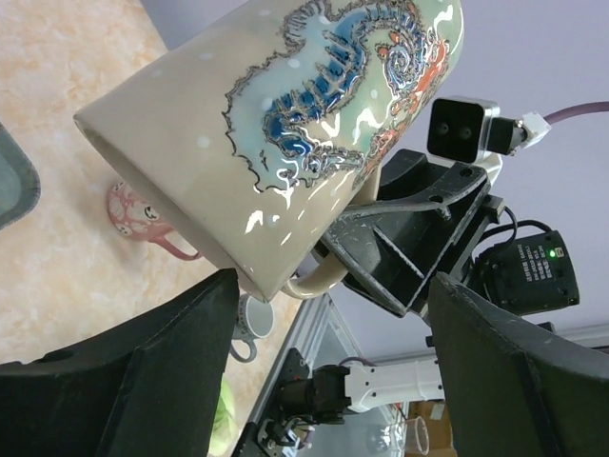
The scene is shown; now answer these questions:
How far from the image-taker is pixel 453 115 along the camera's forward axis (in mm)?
279

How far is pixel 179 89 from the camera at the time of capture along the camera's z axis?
0.415 feet

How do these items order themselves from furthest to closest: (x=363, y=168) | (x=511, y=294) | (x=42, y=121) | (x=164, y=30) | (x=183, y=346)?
(x=164, y=30) → (x=42, y=121) → (x=511, y=294) → (x=363, y=168) → (x=183, y=346)

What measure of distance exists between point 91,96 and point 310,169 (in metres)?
0.540

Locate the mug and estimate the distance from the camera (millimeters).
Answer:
(289, 124), 133 millimeters

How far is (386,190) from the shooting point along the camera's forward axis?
25.3 cm

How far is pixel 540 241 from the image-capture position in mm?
285

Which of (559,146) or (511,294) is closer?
(511,294)

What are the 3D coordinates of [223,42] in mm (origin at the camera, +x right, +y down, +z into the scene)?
(-27, -61, 136)

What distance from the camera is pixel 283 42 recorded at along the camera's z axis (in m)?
0.138

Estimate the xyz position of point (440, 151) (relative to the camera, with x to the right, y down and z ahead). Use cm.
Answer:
(9.9, -5.6, 29.4)

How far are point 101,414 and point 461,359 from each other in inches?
3.37

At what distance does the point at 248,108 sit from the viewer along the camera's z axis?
0.130 meters

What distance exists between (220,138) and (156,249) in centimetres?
50.4

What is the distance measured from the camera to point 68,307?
467 millimetres

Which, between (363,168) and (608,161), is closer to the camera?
(363,168)

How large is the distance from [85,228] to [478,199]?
454mm

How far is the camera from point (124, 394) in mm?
71
